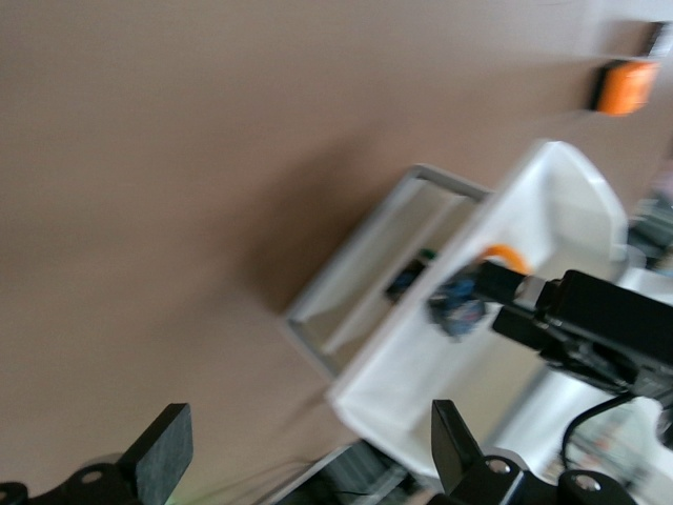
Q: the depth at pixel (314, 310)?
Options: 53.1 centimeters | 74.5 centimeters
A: 53.1 centimeters
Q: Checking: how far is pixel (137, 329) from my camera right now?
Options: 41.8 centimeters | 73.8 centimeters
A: 41.8 centimeters
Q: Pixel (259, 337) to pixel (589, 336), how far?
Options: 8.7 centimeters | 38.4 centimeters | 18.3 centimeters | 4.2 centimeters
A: 38.4 centimeters
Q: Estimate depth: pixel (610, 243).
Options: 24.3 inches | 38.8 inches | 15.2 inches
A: 15.2 inches
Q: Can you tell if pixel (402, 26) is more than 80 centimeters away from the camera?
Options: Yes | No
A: No
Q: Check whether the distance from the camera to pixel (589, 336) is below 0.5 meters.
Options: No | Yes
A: Yes
